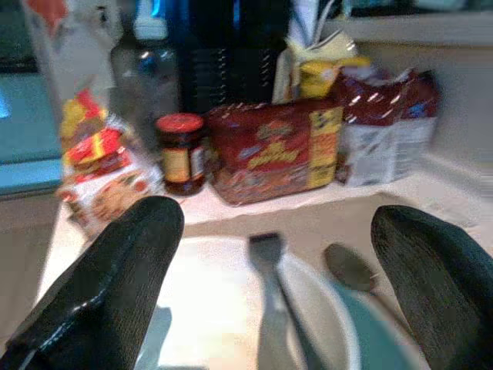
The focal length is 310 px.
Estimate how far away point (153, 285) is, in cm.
8.2
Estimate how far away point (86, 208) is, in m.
0.345
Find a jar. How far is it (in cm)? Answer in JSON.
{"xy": [180, 130], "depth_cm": 42.6}
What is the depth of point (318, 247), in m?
0.355
